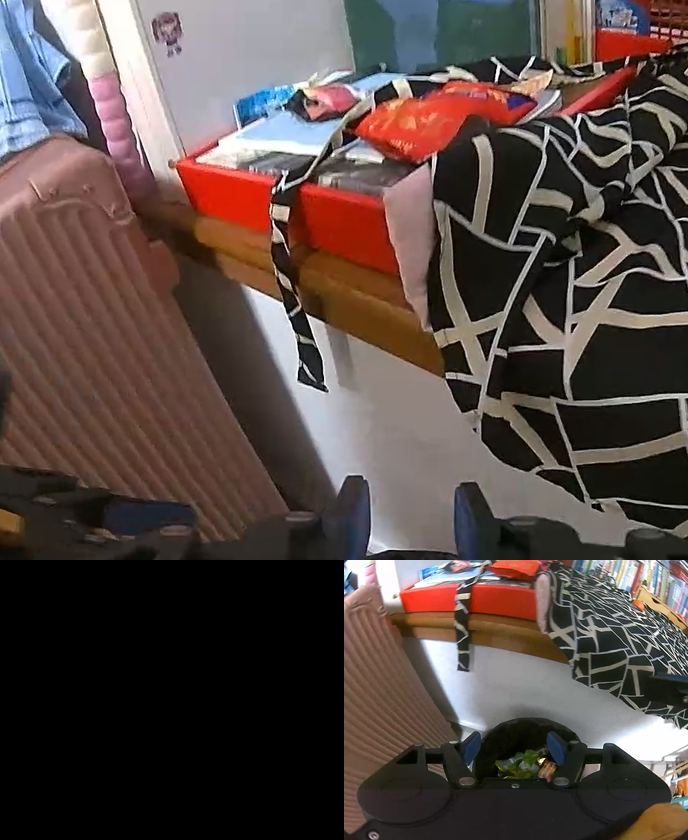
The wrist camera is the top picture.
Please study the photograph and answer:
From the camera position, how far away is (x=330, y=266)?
0.406 m

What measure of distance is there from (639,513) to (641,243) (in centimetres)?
17.0

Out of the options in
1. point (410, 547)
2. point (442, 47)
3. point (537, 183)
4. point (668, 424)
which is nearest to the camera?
point (668, 424)

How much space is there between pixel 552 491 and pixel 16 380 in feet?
1.435

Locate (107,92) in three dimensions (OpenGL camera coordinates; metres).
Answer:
(-0.232, 0.187, -0.506)

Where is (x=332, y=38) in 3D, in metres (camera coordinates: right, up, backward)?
(-0.018, 0.263, -0.583)

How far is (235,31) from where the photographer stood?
1.671 feet

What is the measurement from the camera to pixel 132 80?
1.616 feet

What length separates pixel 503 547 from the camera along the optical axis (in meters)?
0.084

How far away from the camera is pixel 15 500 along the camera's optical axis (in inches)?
7.58

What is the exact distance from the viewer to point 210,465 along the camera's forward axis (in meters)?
0.566

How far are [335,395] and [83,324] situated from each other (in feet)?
0.868

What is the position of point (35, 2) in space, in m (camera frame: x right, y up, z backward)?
(-0.400, 0.363, -0.591)

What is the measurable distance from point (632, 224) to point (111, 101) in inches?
18.62

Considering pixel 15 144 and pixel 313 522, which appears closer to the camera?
pixel 313 522

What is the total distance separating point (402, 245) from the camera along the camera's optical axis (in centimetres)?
30.5

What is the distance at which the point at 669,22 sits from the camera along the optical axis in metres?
0.592

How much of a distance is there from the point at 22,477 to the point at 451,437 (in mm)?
340

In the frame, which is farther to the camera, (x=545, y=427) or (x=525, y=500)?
(x=525, y=500)

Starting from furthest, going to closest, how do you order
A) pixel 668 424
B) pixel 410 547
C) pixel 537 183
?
pixel 410 547 > pixel 537 183 > pixel 668 424

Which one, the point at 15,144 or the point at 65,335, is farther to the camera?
the point at 15,144

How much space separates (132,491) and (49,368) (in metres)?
0.158

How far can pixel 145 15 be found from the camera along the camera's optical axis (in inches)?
17.54
